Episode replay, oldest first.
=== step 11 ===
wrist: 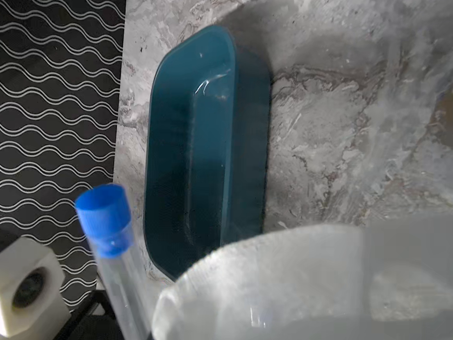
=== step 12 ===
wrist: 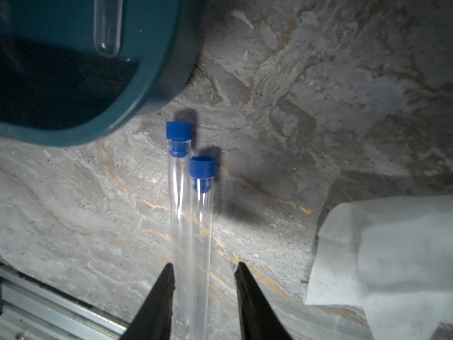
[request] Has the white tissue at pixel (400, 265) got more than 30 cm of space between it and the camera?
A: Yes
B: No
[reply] B: No
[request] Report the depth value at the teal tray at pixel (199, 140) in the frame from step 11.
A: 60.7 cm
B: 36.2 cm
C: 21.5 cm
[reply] B: 36.2 cm
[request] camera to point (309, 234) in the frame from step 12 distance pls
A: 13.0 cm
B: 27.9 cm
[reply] A: 13.0 cm
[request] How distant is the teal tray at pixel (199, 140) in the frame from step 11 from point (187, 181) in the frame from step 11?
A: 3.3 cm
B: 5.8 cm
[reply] B: 5.8 cm
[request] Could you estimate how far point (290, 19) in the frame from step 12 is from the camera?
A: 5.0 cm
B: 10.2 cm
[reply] B: 10.2 cm
